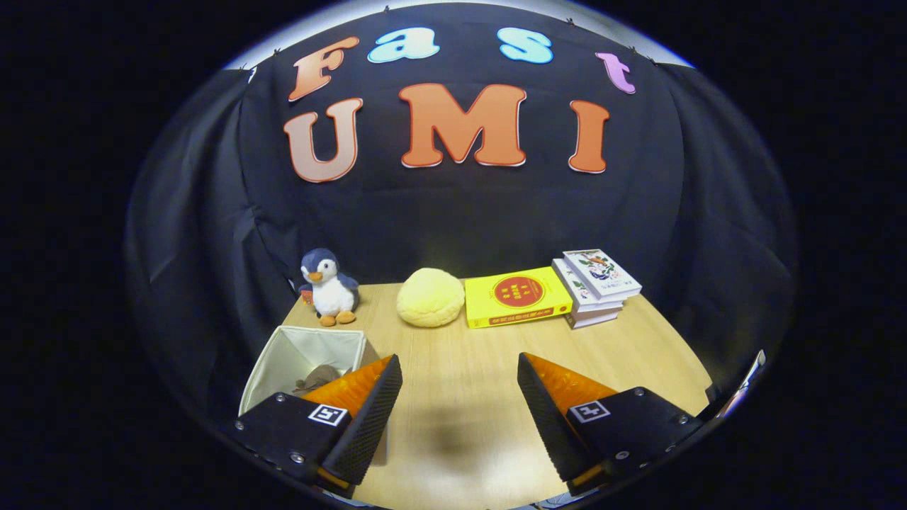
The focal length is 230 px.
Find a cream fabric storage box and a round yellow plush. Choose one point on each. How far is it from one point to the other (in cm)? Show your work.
Cream fabric storage box: at (300, 348), depth ~ 35.0 cm
Round yellow plush: at (429, 298), depth ~ 50.6 cm
Gap across the image ~ 26.6 cm
Depth gap = 50.6 - 35.0 = 15.6 cm
Distance = sqrt(gap across the image**2 + depth gap**2) = sqrt(26.6**2 + 15.6**2) = 30.8 cm
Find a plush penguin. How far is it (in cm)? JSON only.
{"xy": [335, 287], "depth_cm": 54.0}
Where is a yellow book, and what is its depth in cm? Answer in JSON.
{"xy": [521, 296], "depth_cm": 57.2}
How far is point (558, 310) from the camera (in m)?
0.527
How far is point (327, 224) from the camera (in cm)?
73.1
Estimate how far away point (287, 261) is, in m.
0.785
